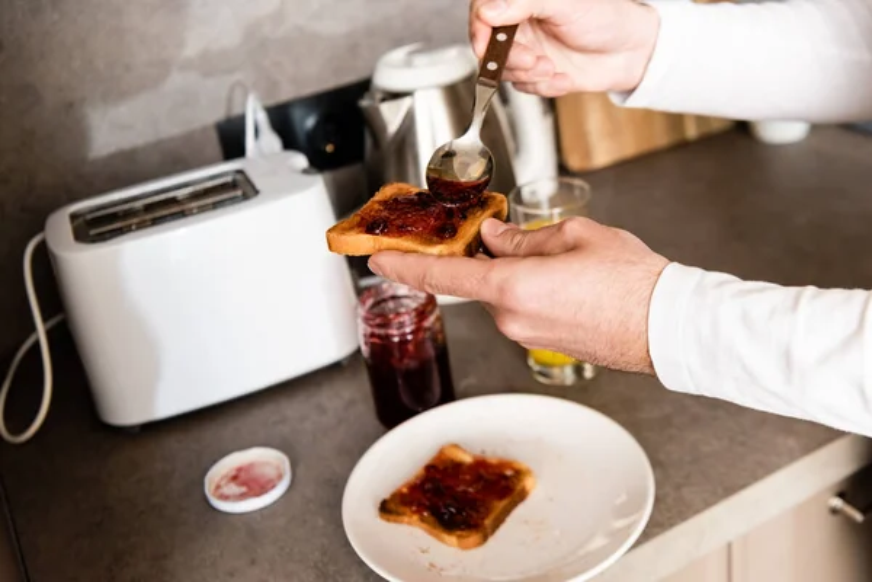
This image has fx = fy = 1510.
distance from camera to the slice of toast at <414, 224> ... 100.7 centimeters
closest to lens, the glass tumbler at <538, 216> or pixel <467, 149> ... pixel <467, 149>
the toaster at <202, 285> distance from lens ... 112.2 centimeters
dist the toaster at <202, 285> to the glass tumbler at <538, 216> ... 26.7 centimeters
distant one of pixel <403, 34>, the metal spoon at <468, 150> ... pixel <403, 34>
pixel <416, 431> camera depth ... 109.3 centimeters
